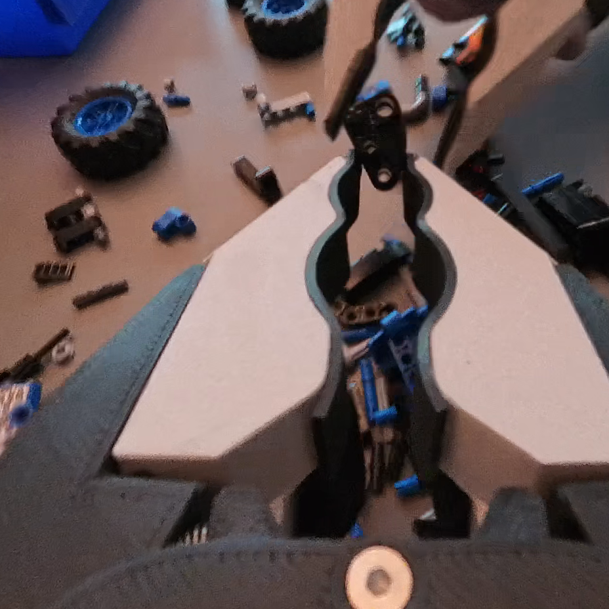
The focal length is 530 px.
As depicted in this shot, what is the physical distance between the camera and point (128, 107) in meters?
0.29

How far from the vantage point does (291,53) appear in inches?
12.59

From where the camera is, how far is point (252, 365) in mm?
80

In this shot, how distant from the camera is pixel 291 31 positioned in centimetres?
30.5

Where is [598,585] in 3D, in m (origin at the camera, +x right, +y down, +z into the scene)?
(0.028, 0.025, 0.050)

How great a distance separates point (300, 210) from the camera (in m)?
0.11

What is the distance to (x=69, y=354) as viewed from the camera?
249 mm

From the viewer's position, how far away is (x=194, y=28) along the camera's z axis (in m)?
0.36

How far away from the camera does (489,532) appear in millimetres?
59

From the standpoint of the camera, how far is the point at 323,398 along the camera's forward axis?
7.5 cm
